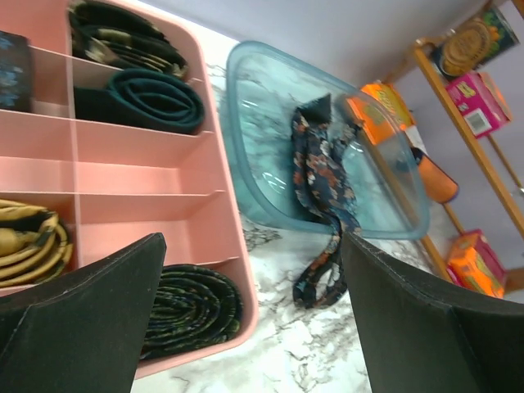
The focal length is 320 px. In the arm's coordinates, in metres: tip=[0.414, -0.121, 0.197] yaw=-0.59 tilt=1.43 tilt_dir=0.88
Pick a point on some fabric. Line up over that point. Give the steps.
Fabric: pixel (197, 307)
Going straight down, the gripper lands at: (134, 307)
Error right in the picture ≈ 0.030 m
Error up in the picture ≈ -0.007 m
Picture right, in the arm's axes = (cos(yaw), sin(yaw)) = (cos(-0.59), sin(-0.59)) = (0.831, -0.556)
Picture up, in the arm's axes = (-sin(yaw), cos(yaw)) = (0.556, 0.831)
Move = error right × picture right + error up × picture up = 0.030 × (0.831, -0.556) + (-0.007) × (0.556, 0.831) = (0.021, -0.022) m
Goal = tip + move = (0.414, -0.121) + (0.021, -0.022) = (0.435, -0.143) m
Length of the move = √(0.021² + (-0.022)²) = 0.030 m
Lined up to begin with (within 0.02 m)? 0.030 ≥ 0.02, so no
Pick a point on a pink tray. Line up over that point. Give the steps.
Pink tray: pixel (120, 183)
Going straight down, the gripper lands at: (134, 307)
Error right in the picture ≈ -0.037 m
Error up in the picture ≈ 0.109 m
Picture right, in the arm's axes = (cos(yaw), sin(yaw)) = (cos(-0.59), sin(-0.59)) = (0.831, -0.556)
Picture up, in the arm's axes = (-sin(yaw), cos(yaw)) = (0.556, 0.831)
Move = error right × picture right + error up × picture up = -0.037 × (0.831, -0.556) + 0.109 × (0.556, 0.831) = (0.030, 0.111) m
Goal = tip + move = (0.414, -0.121) + (0.030, 0.111) = (0.444, -0.010) m
Length of the move = √(0.030² + 0.111²) = 0.115 m
Lined up to begin with (within 0.02 m)? 0.115 ≥ 0.02, so no
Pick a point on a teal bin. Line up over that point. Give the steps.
Teal bin: pixel (268, 82)
Going straight down, the gripper lands at: (134, 307)
Error right in the picture ≈ 0.137 m
Error up in the picture ≈ 0.366 m
Picture right, in the arm's axes = (cos(yaw), sin(yaw)) = (cos(-0.59), sin(-0.59)) = (0.831, -0.556)
Picture up, in the arm's axes = (-sin(yaw), cos(yaw)) = (0.556, 0.831)
Move = error right × picture right + error up × picture up = 0.137 × (0.831, -0.556) + 0.366 × (0.556, 0.831) = (0.317, 0.228) m
Goal = tip + move = (0.414, -0.121) + (0.317, 0.228) = (0.731, 0.107) m
Length of the move = √(0.317² + 0.228²) = 0.390 m
Lined up to begin with (within 0.02 m)? 0.390 ≥ 0.02, so no
